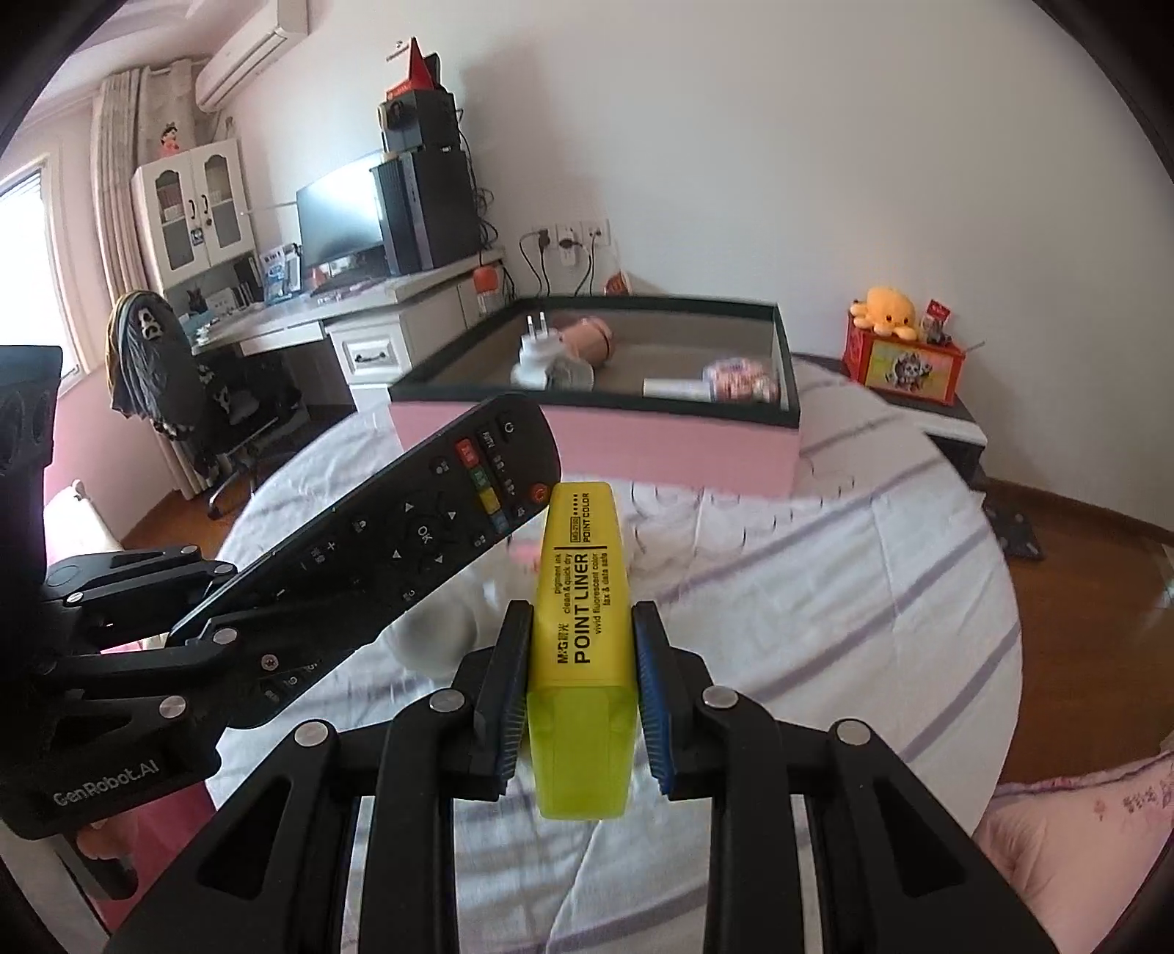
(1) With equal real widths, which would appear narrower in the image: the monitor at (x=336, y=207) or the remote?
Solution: the monitor
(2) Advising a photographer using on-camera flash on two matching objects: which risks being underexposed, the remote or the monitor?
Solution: the monitor
